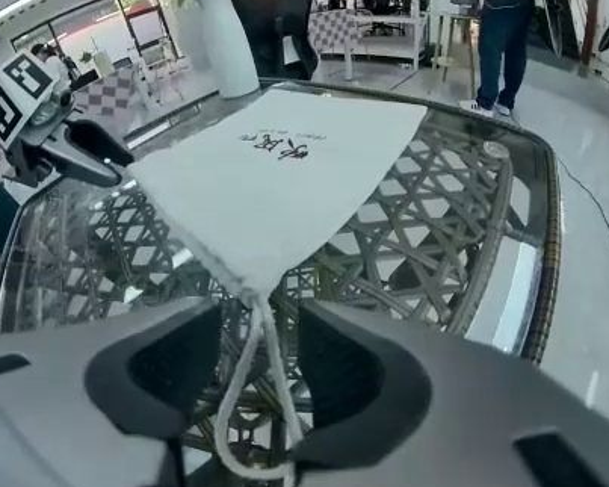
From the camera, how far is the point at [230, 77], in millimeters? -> That's 358 millimeters.
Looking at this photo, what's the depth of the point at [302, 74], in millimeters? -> That's 1129 millimeters.
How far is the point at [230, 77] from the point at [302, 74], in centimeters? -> I'd say 103.4 centimeters.
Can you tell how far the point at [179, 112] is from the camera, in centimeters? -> That's 38.5 centimeters.
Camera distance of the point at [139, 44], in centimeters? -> 298.3 centimeters from the camera.
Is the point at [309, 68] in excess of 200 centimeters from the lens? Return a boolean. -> false
